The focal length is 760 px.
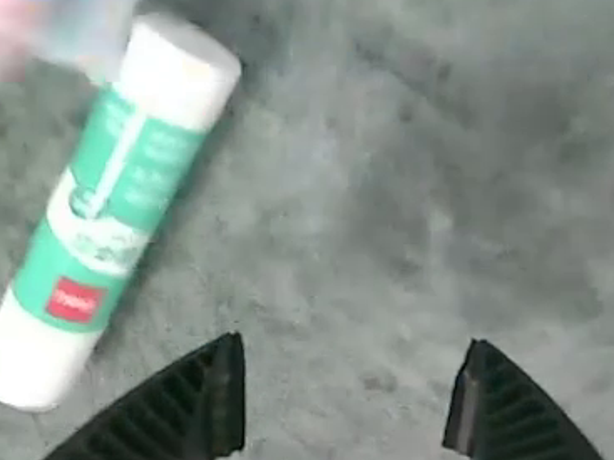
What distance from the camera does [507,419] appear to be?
0.11 m

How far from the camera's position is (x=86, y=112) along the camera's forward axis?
0.479ft

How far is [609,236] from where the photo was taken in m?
0.16

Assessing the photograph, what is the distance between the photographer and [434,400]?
0.569 feet

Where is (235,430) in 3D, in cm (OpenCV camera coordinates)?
(-1.1, 3.2, 12.0)

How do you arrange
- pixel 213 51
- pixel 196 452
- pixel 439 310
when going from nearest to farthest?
pixel 196 452
pixel 213 51
pixel 439 310

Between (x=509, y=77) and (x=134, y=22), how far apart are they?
69mm

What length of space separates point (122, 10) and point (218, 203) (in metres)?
0.04

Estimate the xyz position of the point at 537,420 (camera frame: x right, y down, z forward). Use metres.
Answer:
(0.033, 0.027, 0.108)

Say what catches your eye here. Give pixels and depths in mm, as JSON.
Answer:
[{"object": "glue stick", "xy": [107, 219], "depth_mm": 136}]

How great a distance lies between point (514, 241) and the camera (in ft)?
0.52

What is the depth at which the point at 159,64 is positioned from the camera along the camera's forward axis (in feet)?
0.41

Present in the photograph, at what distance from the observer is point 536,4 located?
0.452 feet

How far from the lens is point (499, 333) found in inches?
6.54

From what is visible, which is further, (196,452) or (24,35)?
(24,35)

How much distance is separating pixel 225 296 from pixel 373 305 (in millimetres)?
32

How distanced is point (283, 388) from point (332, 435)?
0.02m
